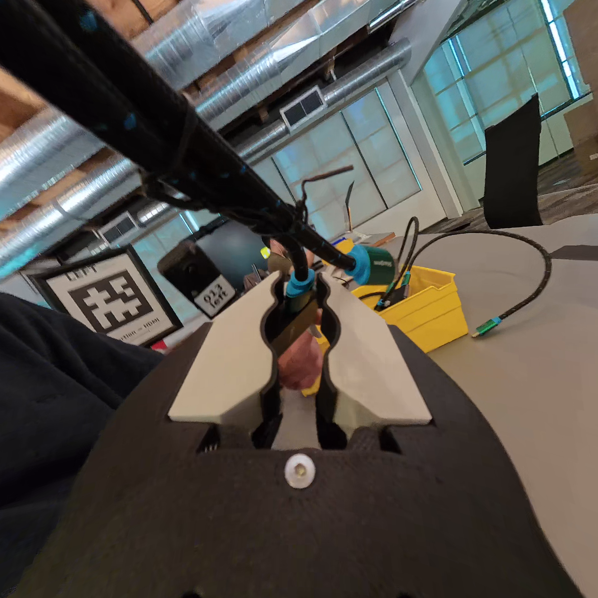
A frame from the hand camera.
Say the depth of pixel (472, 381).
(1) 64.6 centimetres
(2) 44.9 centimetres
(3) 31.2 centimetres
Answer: 3
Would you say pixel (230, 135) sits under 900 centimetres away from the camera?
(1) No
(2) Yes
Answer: 2
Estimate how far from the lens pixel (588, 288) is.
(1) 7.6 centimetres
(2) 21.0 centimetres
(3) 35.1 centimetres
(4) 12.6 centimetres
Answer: 3
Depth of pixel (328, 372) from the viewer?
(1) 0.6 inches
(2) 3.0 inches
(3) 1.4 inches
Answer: 2
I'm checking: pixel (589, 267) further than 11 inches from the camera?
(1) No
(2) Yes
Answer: 2
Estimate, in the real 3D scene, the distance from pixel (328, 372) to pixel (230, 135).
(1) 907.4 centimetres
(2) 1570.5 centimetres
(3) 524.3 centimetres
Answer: 3
